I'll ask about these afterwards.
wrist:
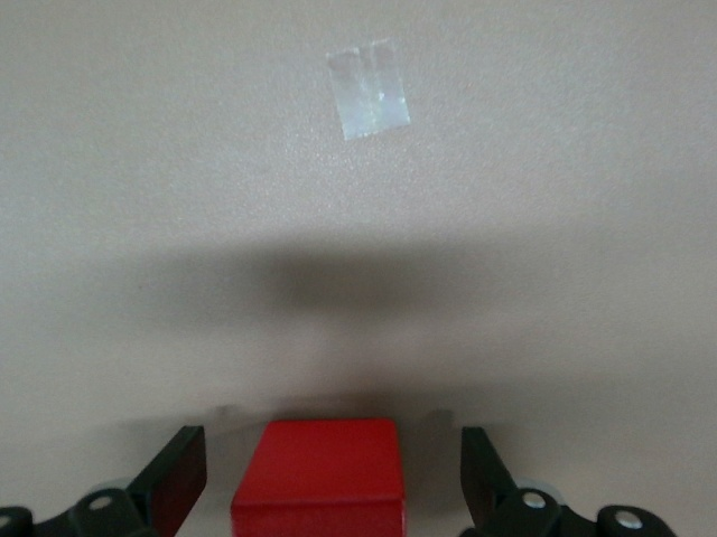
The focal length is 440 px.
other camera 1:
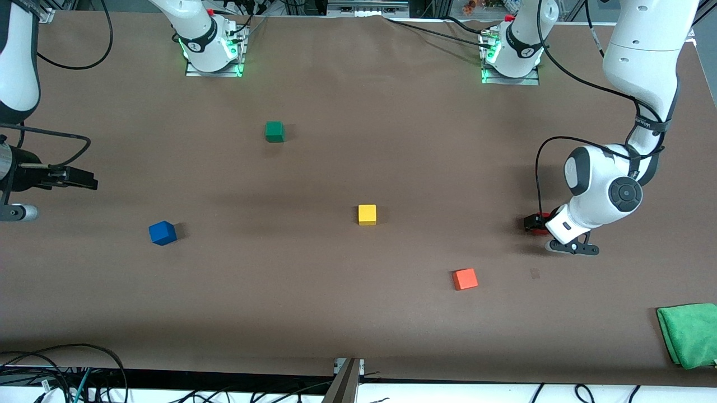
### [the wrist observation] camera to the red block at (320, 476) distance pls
13.2 centimeters

